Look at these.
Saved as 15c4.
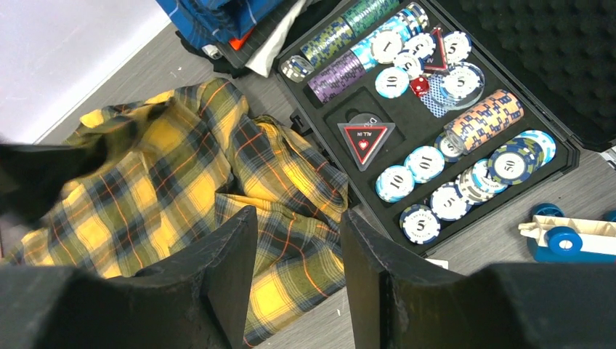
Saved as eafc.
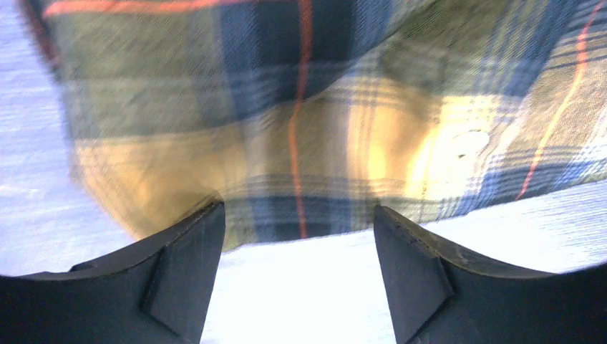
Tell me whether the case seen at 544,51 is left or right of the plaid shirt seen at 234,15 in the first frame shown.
Right.
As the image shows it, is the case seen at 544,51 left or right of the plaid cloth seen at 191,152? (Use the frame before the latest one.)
Right.
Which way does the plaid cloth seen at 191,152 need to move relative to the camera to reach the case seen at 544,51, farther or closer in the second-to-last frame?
Closer.
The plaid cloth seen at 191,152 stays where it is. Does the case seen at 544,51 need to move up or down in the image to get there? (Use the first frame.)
Down.
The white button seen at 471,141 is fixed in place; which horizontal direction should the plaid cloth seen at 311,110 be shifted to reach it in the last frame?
Right.
